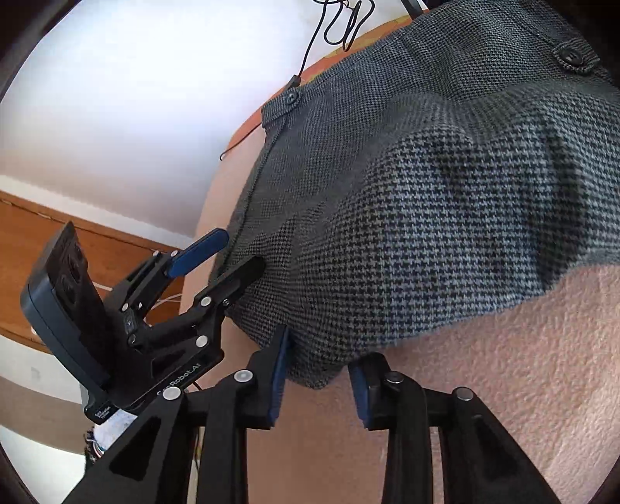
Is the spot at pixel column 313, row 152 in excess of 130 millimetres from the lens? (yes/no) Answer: yes
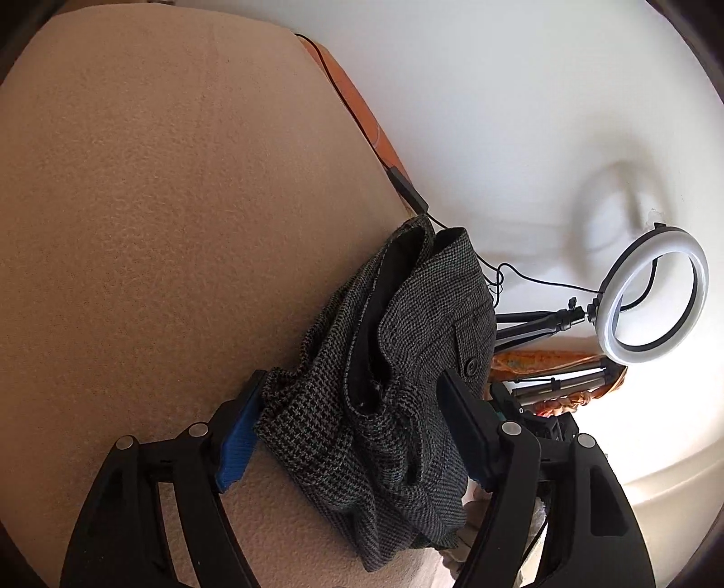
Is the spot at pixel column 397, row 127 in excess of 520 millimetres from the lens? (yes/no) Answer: no
